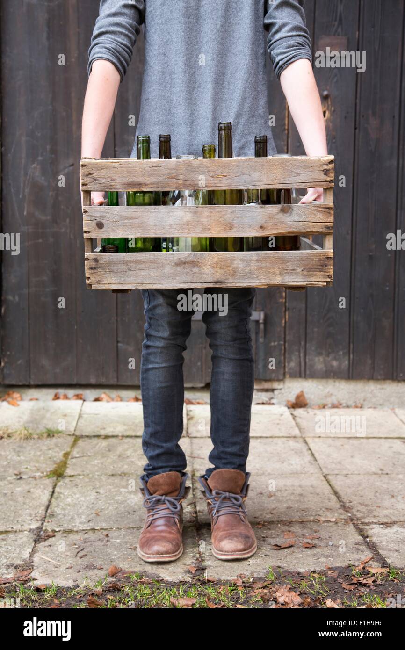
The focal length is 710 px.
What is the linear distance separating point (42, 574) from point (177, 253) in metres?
1.07

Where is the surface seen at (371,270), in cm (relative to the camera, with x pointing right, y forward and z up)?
(94, 395, 30)

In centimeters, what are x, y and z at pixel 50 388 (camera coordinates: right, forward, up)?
(-88, 411, -37)

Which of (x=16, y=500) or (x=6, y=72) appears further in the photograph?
(x=6, y=72)

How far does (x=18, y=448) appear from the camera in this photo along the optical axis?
330cm

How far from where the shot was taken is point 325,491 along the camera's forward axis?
110 inches

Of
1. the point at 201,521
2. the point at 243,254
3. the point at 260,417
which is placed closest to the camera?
the point at 243,254

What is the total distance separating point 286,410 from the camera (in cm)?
392

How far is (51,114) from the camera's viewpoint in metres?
3.87

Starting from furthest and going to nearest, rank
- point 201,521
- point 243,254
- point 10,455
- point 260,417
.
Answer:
point 260,417 → point 10,455 → point 201,521 → point 243,254

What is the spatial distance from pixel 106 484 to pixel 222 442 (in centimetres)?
77

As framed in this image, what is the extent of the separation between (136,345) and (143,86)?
2012 mm

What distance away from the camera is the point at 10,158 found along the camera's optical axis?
391 centimetres

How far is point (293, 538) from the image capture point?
237 cm

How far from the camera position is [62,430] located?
3.55 m

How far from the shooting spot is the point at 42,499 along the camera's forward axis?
272cm

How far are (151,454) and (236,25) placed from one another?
53.3 inches

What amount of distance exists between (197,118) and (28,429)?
1992mm

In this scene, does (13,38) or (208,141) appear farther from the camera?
(13,38)

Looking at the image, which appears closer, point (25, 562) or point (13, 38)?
point (25, 562)

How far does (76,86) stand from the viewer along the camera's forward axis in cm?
384
